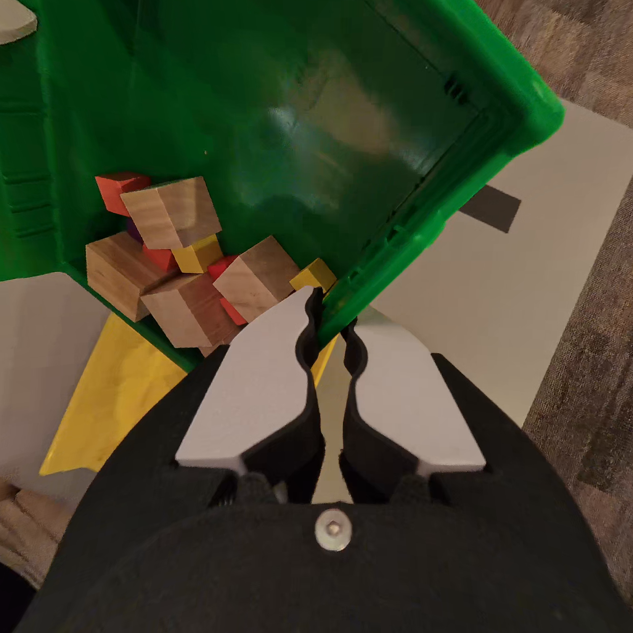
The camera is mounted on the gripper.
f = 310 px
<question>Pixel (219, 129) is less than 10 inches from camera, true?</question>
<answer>Yes.</answer>
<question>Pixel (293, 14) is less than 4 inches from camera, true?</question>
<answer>No.</answer>
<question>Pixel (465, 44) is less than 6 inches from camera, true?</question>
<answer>Yes.</answer>
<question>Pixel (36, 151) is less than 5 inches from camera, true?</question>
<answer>No.</answer>
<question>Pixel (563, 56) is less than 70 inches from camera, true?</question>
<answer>Yes.</answer>
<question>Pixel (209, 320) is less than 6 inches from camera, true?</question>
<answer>No.</answer>
